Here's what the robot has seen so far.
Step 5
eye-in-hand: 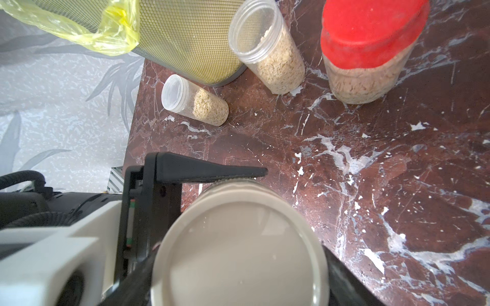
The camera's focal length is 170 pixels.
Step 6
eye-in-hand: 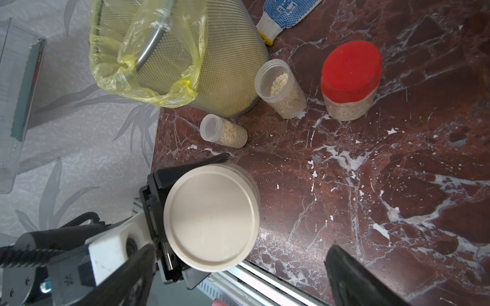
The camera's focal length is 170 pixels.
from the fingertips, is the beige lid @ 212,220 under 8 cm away yes
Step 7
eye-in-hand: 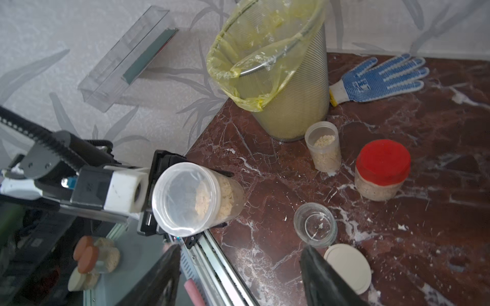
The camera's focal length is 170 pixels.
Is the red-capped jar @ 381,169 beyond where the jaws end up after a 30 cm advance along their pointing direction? no
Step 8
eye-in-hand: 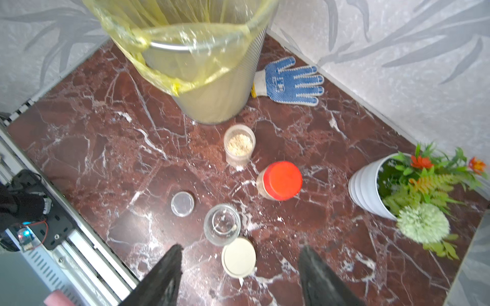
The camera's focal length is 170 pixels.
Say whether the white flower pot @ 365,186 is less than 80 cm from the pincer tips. yes
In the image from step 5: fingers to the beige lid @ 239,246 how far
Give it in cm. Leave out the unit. 2.3
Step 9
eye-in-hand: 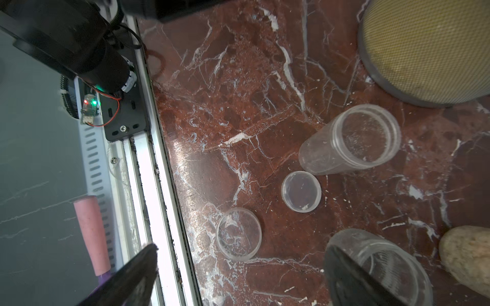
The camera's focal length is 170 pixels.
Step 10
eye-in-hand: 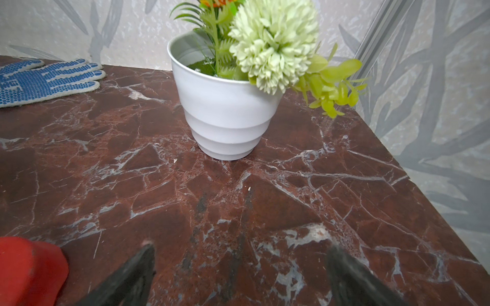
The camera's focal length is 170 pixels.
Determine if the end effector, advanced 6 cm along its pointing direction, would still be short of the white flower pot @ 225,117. yes
